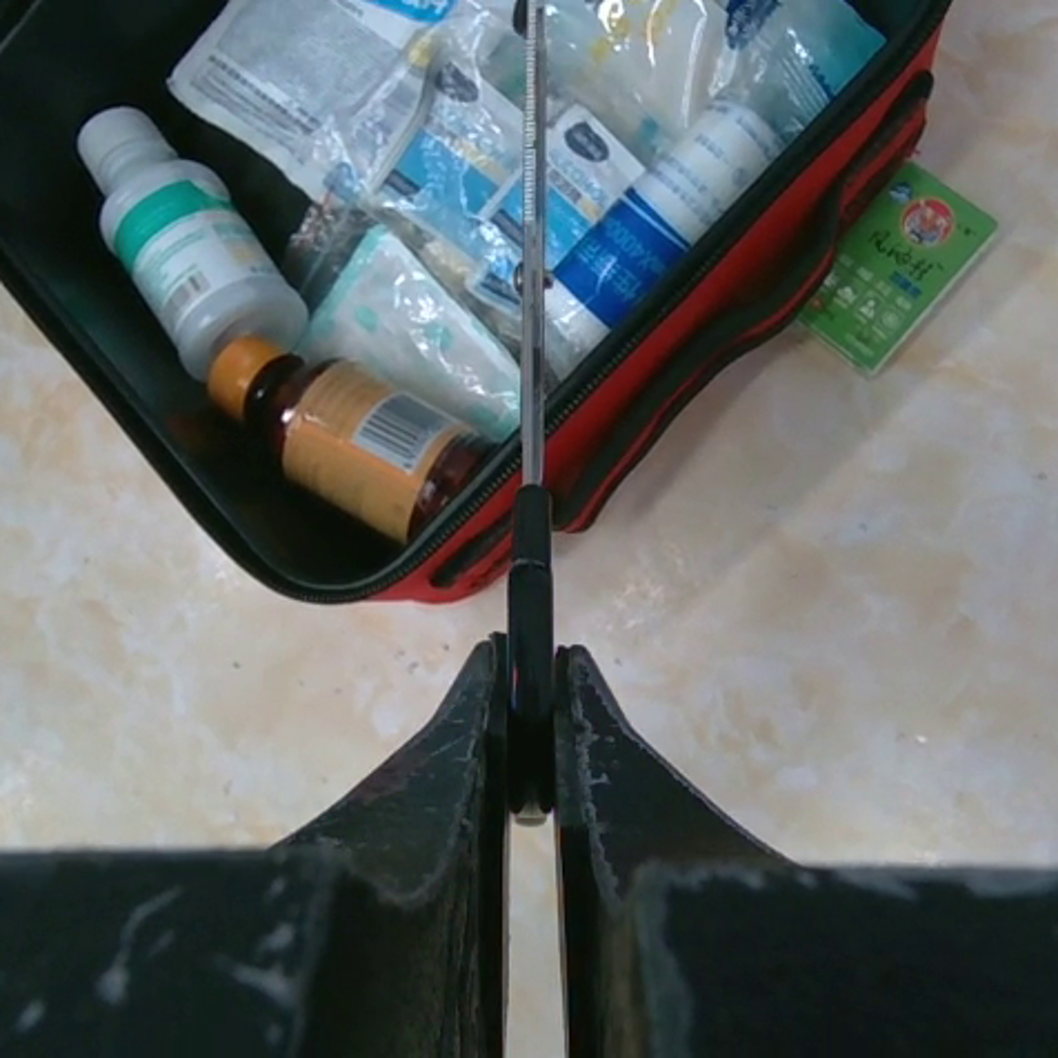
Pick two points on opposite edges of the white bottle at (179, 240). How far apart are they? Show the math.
Physical size ≈ 4.1 cm
Edges: (129, 273), (234, 206)
Size in the image = √((234 − 129)² + (273 − 206)²) = 125 px
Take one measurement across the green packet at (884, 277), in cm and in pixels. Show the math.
Physical size ≈ 5.7 cm
Edges: (829, 343), (956, 195)
Size in the image = √((956 − 829)² + (343 − 195)²) = 195 px
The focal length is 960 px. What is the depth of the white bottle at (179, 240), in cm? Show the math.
Distance = focal length × physical size / size in the image = 960 × 4.1 / 125 = 31.5 cm
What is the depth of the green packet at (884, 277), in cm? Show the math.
Distance = focal length × physical size / size in the image = 960 × 5.7 / 195 = 28.1 cm
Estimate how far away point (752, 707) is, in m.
0.31
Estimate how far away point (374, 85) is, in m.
0.32
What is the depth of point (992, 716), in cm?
29.5
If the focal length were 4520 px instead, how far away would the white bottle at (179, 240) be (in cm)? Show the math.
Distance = focal length × physical size / size in the image = 4520 × 4.1 / 125 = 148.3 cm
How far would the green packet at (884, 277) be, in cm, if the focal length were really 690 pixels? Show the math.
Distance = focal length × physical size / size in the image = 690 × 5.7 / 195 = 20.2 cm
